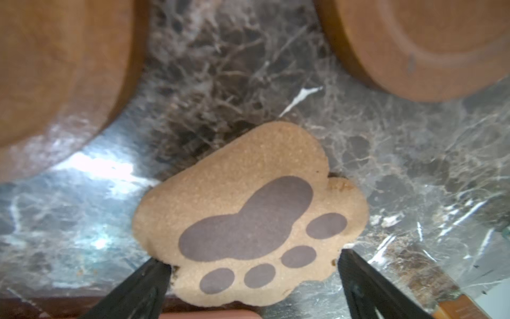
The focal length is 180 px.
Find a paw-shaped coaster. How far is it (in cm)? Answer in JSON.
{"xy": [250, 219], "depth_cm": 8.3}
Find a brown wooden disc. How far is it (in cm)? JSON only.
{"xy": [429, 50], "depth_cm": 5.8}
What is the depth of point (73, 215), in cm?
7.3
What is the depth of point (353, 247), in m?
0.128
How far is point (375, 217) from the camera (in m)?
0.115
